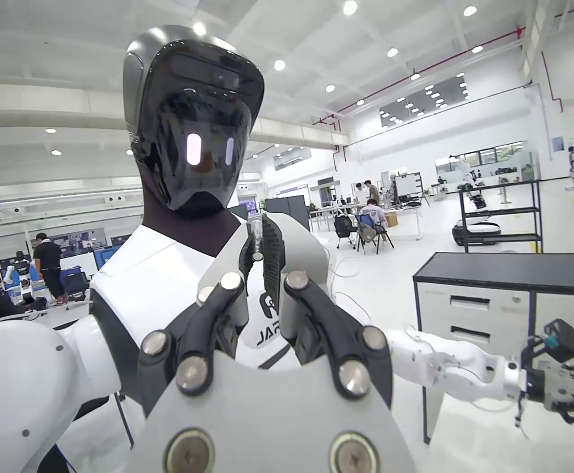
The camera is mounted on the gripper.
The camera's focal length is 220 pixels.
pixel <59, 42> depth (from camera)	290.7 cm.
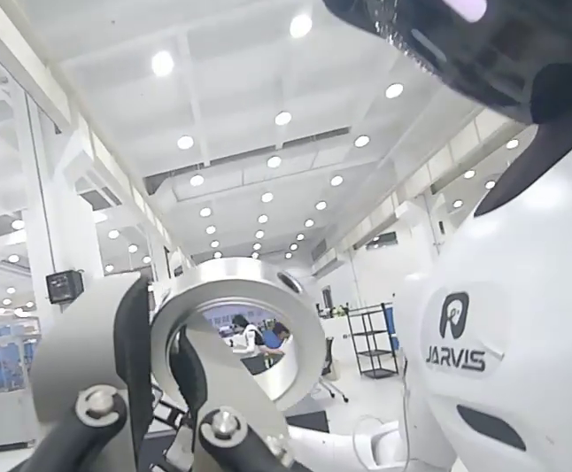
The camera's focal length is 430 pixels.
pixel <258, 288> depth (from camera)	12.1 cm.
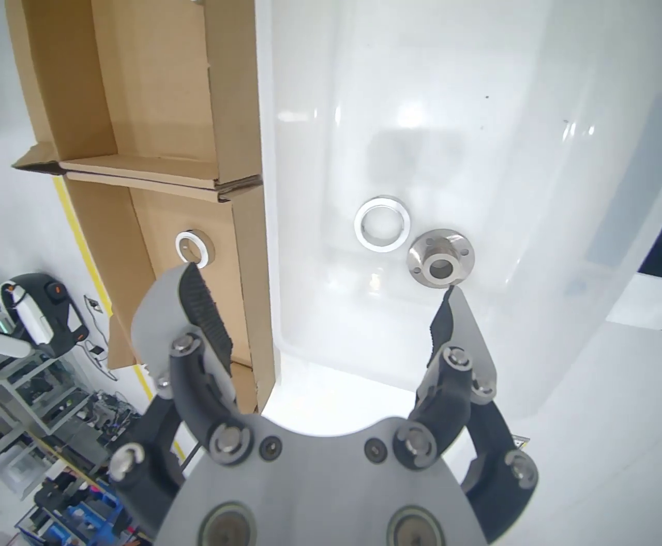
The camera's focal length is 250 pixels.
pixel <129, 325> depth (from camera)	37.1 cm.
